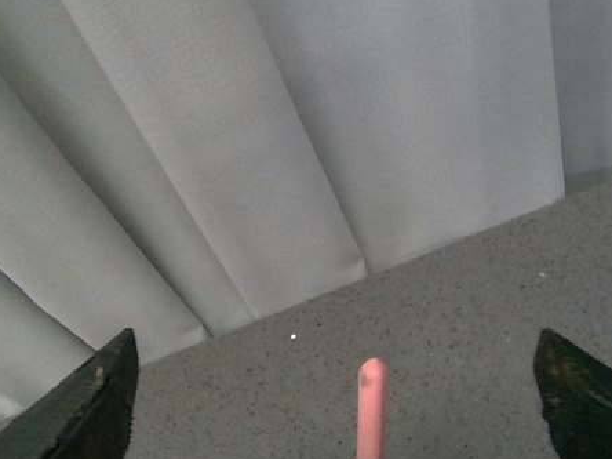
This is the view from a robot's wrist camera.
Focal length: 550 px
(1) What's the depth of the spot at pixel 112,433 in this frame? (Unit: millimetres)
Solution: 85
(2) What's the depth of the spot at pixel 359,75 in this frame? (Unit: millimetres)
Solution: 344
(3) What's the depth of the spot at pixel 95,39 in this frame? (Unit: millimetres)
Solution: 257
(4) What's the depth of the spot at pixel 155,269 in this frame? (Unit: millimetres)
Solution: 403
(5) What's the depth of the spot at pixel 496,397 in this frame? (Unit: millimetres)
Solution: 346
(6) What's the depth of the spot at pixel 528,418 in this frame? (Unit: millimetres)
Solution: 332
